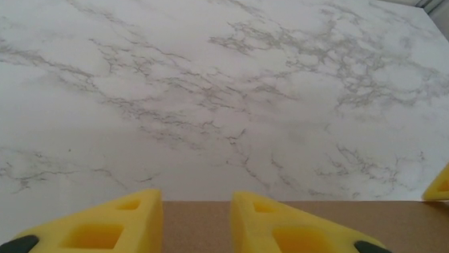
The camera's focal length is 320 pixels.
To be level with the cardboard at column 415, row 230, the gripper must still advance 3.7 centimeters.
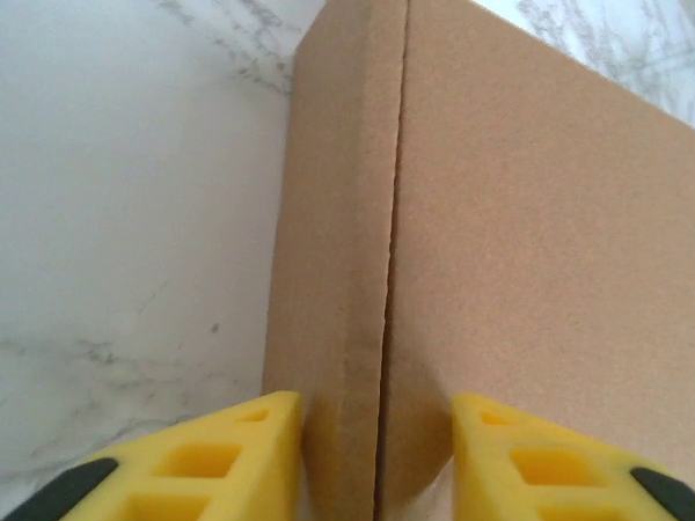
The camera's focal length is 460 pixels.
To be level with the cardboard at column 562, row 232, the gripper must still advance 4.1 centimeters.
